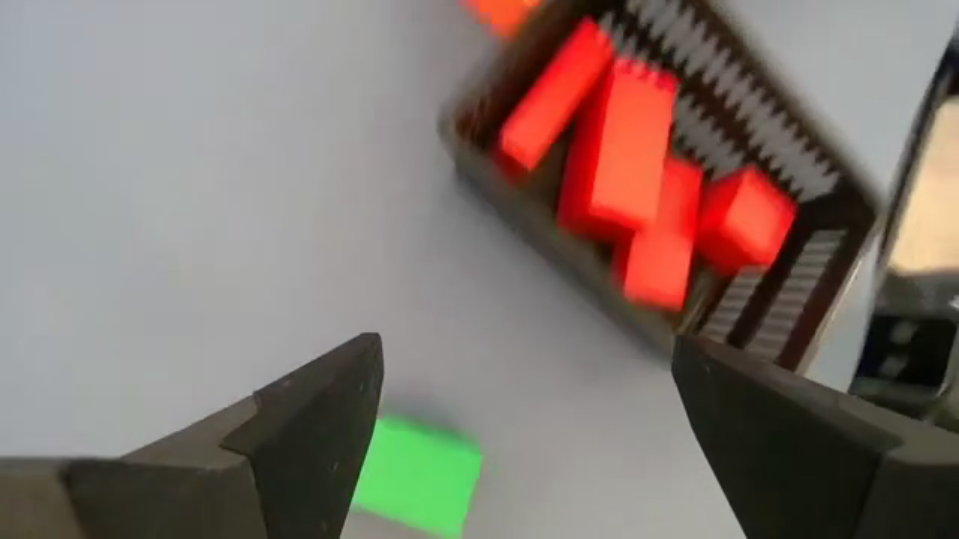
> Is the separation between the pink-red block at pixel <746, 214> and the tool tip below 300 millimetres?
yes
> How far is the green block at pixel <421, 464> in front of your fingers, counting only the direction they point (millimeters)? Roughly is fine. Don't use digits.
thirty-nine millimetres
> need to line the fingers up with the green block at pixel <421, 464>, which way, left or right?
left
